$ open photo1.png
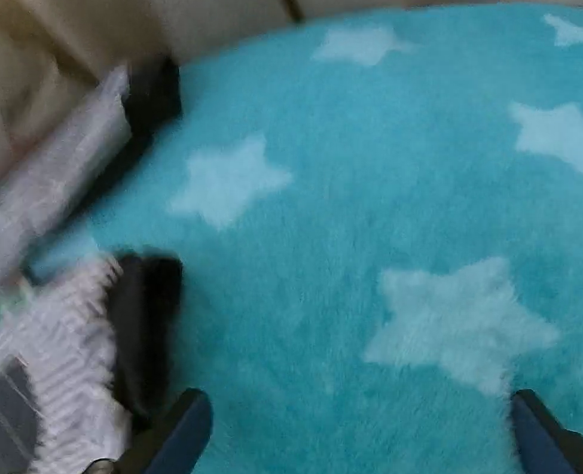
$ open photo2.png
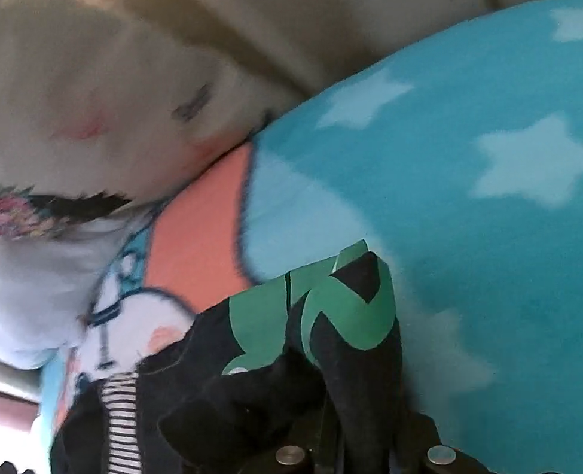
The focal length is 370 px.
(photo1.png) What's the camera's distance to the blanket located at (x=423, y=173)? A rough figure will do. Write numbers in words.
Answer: one hundred thirty-six millimetres
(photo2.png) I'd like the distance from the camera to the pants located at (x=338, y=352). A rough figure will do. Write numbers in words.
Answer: ninety-three millimetres
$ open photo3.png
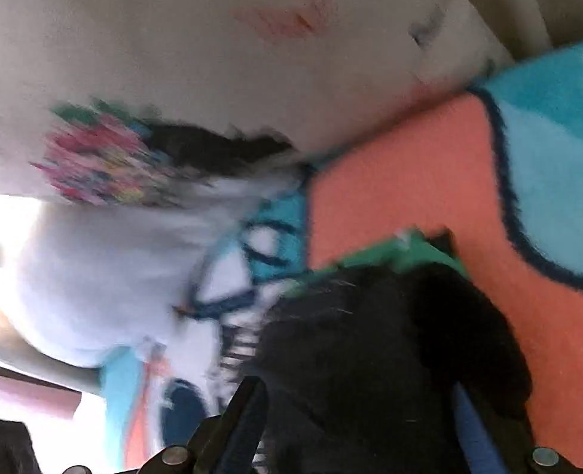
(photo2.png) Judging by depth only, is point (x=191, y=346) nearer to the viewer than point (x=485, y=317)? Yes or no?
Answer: no
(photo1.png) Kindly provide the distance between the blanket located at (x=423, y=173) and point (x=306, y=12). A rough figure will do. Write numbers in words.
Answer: one hundred eighty-one millimetres
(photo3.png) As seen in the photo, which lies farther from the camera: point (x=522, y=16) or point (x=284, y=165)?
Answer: point (x=284, y=165)
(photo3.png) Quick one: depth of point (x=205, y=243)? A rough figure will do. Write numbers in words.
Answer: three hundred seven millimetres
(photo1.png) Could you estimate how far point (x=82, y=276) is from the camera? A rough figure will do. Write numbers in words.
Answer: one hundred forty millimetres
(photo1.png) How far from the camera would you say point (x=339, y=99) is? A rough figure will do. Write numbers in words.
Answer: one hundred seventy millimetres
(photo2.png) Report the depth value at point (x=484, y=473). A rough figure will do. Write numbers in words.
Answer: fifty-nine millimetres
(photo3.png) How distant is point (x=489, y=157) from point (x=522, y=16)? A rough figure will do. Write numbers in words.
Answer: one hundred five millimetres
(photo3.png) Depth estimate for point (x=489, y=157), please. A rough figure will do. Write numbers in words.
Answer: one hundred sixty-nine millimetres
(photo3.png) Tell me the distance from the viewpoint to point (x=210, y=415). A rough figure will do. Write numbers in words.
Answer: two hundred sixty-one millimetres
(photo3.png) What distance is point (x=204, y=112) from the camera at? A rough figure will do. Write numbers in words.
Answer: one hundred sixty-nine millimetres
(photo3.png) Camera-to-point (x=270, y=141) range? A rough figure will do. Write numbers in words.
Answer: two hundred five millimetres
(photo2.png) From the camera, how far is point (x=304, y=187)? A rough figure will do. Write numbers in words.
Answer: two hundred seventeen millimetres
